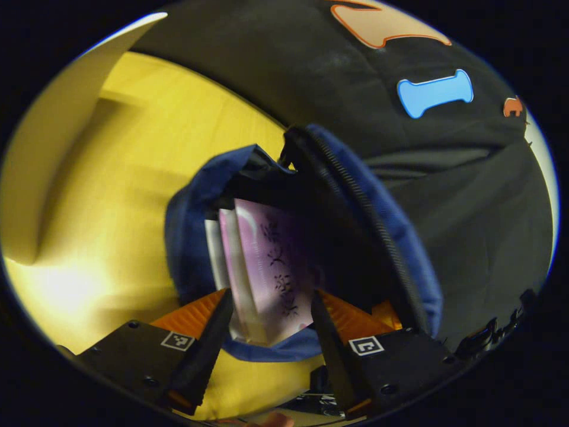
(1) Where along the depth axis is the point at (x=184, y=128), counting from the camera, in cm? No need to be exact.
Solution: 26 centimetres
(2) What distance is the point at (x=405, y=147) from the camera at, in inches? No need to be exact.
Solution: 13 inches
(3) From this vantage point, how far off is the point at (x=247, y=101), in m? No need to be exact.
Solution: 0.41 metres
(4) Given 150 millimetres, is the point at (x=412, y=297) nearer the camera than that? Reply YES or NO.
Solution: YES
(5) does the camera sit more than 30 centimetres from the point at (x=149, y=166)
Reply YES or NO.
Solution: NO
